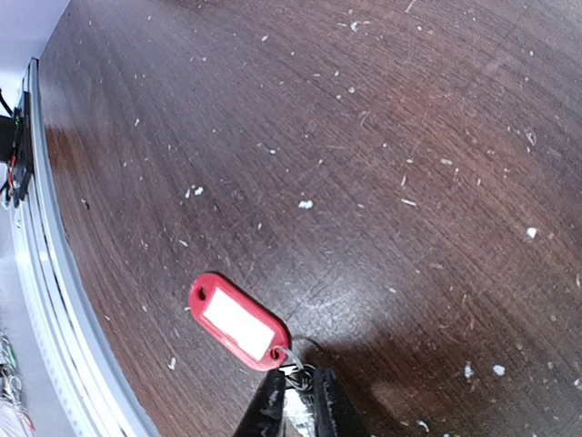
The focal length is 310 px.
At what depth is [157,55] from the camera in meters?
0.153

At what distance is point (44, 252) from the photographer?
0.726ft

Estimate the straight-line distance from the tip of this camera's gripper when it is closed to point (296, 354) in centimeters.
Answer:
1.1

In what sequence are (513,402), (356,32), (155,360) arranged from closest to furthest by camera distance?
(513,402)
(356,32)
(155,360)

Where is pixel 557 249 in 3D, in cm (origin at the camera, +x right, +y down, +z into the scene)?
(7.5, 1.0, 6.6)

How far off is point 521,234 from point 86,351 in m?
0.258

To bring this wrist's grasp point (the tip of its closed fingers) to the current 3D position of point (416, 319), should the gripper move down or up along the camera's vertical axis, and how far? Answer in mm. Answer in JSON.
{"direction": "up", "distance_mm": 24}

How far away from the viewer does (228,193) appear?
0.119 m

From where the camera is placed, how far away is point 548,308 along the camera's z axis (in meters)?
0.065

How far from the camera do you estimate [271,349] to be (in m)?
0.104

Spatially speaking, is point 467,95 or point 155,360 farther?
point 155,360

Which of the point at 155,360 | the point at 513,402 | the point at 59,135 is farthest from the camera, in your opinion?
the point at 59,135

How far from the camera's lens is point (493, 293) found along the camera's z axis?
0.074 m

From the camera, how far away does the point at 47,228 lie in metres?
0.218

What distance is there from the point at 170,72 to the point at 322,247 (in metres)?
0.124

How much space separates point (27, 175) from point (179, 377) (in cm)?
30.4

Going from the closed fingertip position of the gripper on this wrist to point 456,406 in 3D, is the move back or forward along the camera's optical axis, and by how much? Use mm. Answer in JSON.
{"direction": "back", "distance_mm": 17}

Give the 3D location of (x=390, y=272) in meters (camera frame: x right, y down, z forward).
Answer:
(0.029, 0.017, 0.089)

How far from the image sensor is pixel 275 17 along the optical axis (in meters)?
0.115

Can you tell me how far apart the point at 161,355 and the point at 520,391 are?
0.153 m

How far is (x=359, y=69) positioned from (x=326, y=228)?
5.6 cm

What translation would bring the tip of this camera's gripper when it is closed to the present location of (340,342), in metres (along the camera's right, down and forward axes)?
(0.013, -0.013, 0.002)

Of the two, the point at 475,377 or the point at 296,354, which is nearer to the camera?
the point at 475,377

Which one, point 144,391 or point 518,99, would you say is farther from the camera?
point 144,391

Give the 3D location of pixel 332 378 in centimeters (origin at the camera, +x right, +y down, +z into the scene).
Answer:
(1.1, 4.7, 8.0)

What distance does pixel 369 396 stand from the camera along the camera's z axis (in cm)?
8.8

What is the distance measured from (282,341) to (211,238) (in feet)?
0.163
